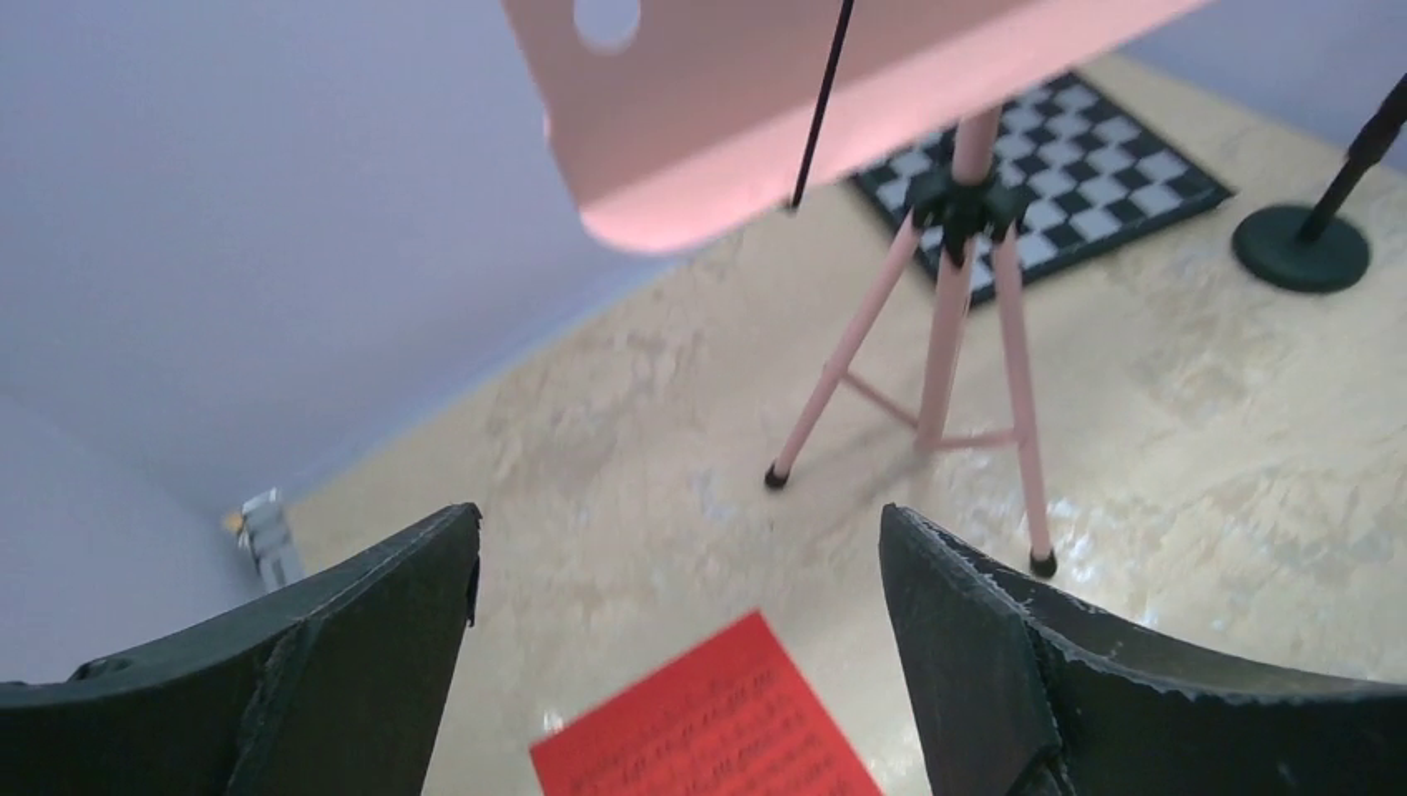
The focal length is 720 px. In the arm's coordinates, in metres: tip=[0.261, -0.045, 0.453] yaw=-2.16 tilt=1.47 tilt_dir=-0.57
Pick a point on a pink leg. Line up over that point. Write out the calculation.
Pink leg: at (906, 241)
Where the gripper would land: below the picture
Error right in the picture ≈ 0.094 m
Error up in the picture ≈ 0.249 m
Picture right, in the arm's axes = (cos(yaw), sin(yaw)) = (cos(-2.16), sin(-2.16)) = (-0.556, -0.831)
Picture up, in the arm's axes = (-sin(yaw), cos(yaw)) = (0.831, -0.556)
Move = error right × picture right + error up × picture up = 0.094 × (-0.556, -0.831) + 0.249 × (0.831, -0.556) = (0.155, -0.217) m
Goal = tip + move = (0.261, -0.045) + (0.155, -0.217) = (0.416, -0.262) m
Length of the move = √(0.155² + (-0.217)²) = 0.267 m
Lined up before the move (within 0.02 m)? 0.267 ≥ 0.02, so no
